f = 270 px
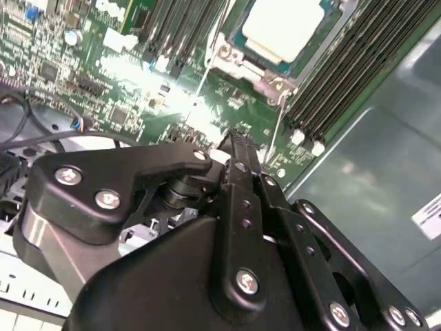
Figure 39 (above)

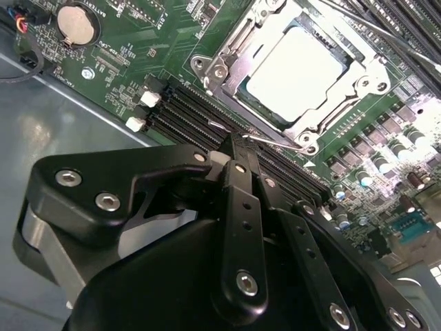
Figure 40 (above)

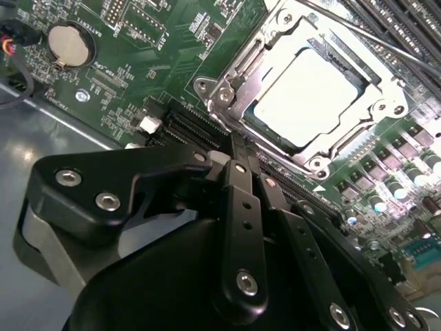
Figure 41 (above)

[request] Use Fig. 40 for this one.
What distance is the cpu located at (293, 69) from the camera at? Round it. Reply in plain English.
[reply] The cpu located at (293, 69) sits 0.15m from the camera.
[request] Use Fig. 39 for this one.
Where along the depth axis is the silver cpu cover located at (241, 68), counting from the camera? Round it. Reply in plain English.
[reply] The silver cpu cover located at (241, 68) appears at a camera distance of 0.19m.
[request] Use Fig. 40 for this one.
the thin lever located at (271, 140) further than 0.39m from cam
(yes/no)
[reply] no
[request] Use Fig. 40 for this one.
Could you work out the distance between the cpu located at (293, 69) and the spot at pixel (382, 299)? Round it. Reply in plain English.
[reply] The Euclidean distance from the cpu located at (293, 69) to the spot at pixel (382, 299) measures 0.12m.
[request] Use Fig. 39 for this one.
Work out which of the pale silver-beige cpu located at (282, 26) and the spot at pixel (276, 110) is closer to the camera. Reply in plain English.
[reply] When the pale silver-beige cpu located at (282, 26) and the spot at pixel (276, 110) are compared by distance to the camera, the closer is the pale silver-beige cpu located at (282, 26).
